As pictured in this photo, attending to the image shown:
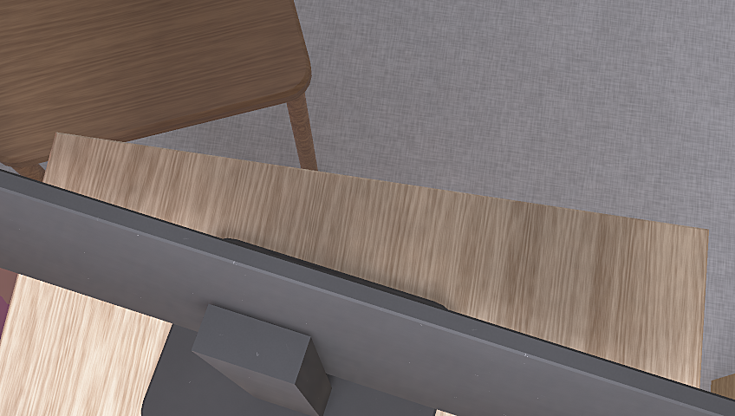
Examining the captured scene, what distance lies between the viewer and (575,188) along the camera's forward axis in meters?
1.684

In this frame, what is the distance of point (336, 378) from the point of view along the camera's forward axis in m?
0.735

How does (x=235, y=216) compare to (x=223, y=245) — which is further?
(x=235, y=216)

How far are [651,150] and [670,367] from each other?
1.022 m

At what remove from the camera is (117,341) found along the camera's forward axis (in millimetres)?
754

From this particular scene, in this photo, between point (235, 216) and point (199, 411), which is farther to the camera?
point (235, 216)

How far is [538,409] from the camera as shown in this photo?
475 mm

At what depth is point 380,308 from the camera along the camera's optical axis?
0.349m

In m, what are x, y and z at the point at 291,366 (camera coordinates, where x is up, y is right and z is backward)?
(-0.079, -0.038, -0.470)

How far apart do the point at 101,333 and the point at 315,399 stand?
231mm

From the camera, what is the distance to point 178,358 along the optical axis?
74.0 cm

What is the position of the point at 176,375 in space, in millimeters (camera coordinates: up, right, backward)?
(-131, -150, -736)

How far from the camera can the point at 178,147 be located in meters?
1.709

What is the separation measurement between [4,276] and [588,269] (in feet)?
2.390

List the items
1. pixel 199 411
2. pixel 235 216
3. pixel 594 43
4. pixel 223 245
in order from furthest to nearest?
pixel 594 43, pixel 235 216, pixel 199 411, pixel 223 245

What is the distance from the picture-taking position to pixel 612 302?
0.762 meters

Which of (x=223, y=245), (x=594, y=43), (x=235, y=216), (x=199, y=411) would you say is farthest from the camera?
(x=594, y=43)

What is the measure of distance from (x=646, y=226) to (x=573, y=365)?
18.32 inches

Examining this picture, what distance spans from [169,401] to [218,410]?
0.039m

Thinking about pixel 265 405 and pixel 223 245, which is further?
pixel 265 405

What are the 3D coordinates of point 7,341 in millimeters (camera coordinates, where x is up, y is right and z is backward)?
(-107, -289, -755)

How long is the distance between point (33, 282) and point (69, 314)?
0.135 feet

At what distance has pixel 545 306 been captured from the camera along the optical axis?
0.761m
